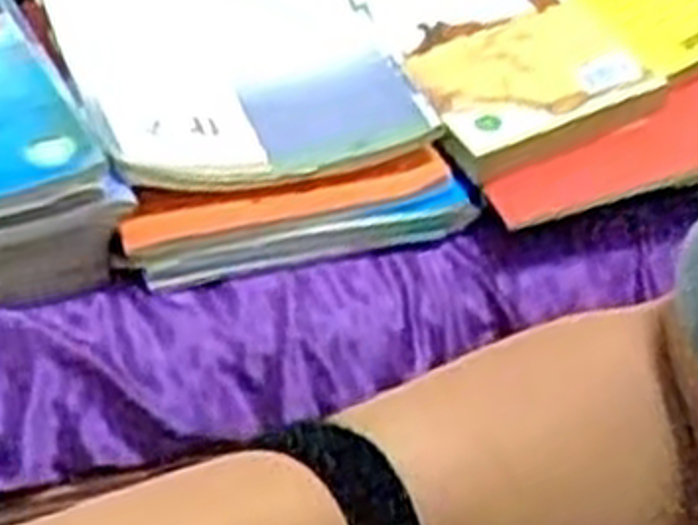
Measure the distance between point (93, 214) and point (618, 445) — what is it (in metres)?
0.509

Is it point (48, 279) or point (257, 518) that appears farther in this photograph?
point (48, 279)

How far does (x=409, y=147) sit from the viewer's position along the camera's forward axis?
94.7 centimetres

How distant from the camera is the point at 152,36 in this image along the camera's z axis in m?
1.031

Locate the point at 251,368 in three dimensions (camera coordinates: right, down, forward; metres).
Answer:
(-0.059, 0.064, 0.893)

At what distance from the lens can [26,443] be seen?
0.846m

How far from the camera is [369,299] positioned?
0.929 meters

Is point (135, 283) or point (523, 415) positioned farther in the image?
point (135, 283)

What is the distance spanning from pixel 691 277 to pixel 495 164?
1.768 feet

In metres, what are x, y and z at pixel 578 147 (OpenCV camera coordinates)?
(0.152, -0.076, 0.970)

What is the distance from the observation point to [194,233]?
90.7 cm

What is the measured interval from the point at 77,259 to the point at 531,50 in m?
0.352

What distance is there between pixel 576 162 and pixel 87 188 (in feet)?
1.049

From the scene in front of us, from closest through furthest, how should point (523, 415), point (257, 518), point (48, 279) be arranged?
1. point (257, 518)
2. point (523, 415)
3. point (48, 279)

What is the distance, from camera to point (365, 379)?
0.917 metres

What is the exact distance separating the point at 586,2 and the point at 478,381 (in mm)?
677

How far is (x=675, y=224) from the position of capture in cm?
96.9

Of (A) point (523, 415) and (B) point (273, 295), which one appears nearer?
(A) point (523, 415)

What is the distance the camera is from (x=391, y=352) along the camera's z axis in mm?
919

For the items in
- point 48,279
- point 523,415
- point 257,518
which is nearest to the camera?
point 257,518

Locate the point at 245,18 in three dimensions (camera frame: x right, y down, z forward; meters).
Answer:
(-0.074, -0.175, 1.061)

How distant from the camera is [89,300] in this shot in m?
0.891

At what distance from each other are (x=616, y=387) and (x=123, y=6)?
715mm
